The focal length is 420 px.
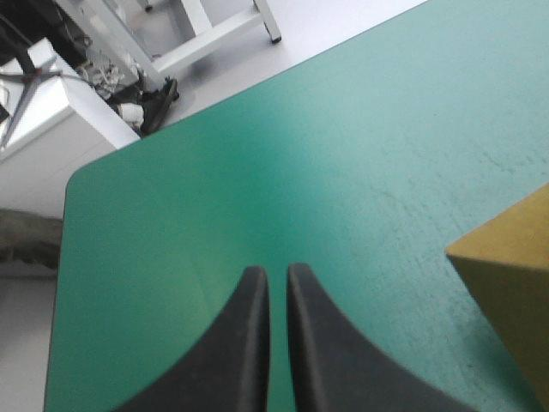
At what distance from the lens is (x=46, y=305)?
1687 millimetres

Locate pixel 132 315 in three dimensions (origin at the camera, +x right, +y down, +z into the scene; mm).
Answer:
(-150, 142, 463)

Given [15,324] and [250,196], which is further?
[15,324]

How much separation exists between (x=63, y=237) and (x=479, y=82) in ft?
1.803

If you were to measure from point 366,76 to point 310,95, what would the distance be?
75 millimetres

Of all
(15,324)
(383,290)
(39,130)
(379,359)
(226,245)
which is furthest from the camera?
(15,324)

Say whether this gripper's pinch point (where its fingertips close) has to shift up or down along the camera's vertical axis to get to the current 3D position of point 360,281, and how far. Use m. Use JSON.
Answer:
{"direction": "down", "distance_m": 0.057}

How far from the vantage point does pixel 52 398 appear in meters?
0.441

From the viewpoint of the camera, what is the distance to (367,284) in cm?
38.8

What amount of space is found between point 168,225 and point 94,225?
0.120 m

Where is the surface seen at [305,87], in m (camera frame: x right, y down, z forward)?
(0.046, -0.130, 0.568)

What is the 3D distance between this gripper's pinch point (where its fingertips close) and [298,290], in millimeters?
23

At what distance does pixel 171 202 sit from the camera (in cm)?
53.9

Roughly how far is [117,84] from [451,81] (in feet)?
6.251

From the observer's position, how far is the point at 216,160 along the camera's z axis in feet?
1.811

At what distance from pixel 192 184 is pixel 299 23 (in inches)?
65.68

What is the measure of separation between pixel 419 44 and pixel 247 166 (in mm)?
264

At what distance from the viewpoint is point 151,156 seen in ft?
1.985

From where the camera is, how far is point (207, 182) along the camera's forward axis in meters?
0.537

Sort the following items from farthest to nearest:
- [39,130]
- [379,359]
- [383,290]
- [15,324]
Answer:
[15,324]
[39,130]
[383,290]
[379,359]

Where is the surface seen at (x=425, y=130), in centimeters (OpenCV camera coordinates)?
(16.6, -5.8, 45.8)

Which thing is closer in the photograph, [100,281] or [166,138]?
[100,281]

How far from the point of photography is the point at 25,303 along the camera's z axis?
172.9 cm

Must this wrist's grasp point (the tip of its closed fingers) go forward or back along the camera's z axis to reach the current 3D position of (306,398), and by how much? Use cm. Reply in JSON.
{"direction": "back", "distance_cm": 4.6}

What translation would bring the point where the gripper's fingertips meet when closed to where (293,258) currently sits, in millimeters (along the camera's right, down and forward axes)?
(21, 44, 310)

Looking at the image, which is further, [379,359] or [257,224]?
[257,224]

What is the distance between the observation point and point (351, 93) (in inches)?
20.88
